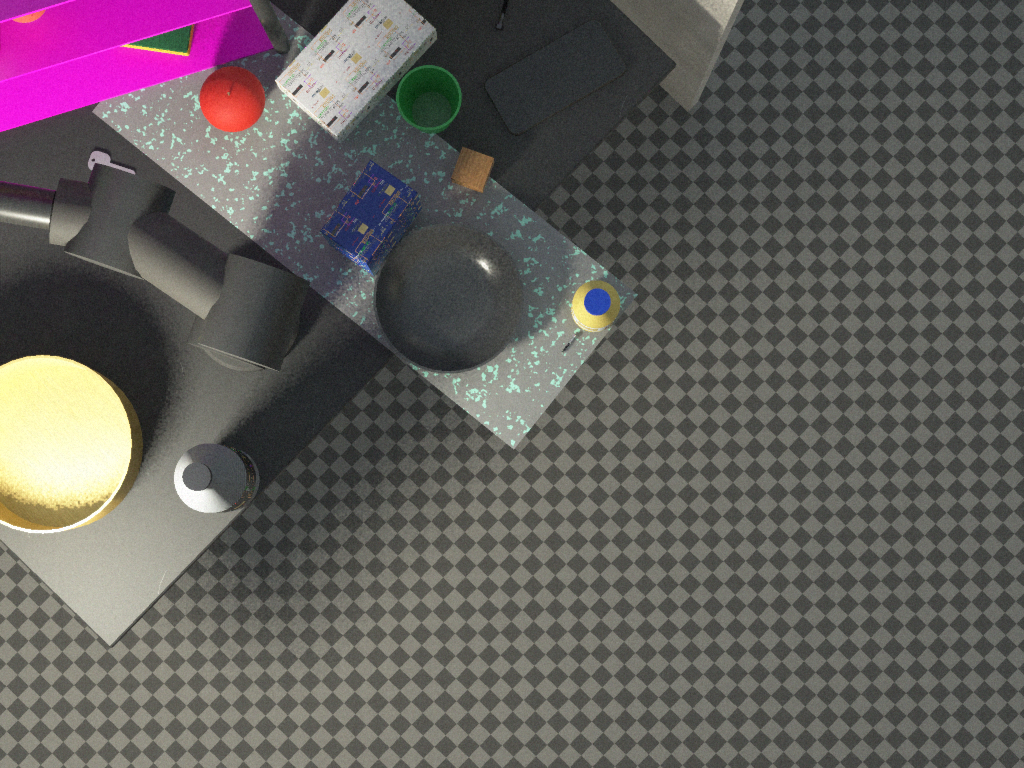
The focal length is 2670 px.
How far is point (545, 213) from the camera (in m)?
3.835
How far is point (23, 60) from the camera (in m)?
2.861
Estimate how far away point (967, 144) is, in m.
3.840
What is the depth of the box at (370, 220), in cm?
299.3
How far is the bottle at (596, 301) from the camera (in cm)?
304.4
